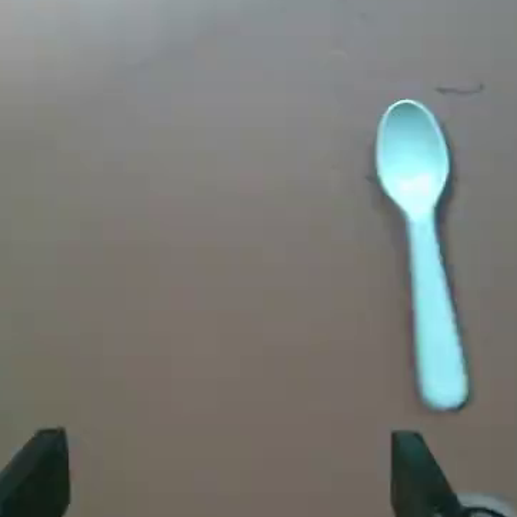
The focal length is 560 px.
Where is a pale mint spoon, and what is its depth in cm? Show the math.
Pixel: (413, 156)
Edge pixels: (407, 100), (433, 407)
Size in pixels = √((433 − 407)² + (407 − 100)²) = 308 px
Actual size ≈ 15.3 cm
Depth = focal length × actual size / size in pixels = 560 × 15.3 / 308 = 27.8 cm
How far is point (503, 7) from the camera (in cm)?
24.6
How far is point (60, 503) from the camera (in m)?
0.135
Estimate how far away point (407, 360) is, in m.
0.284
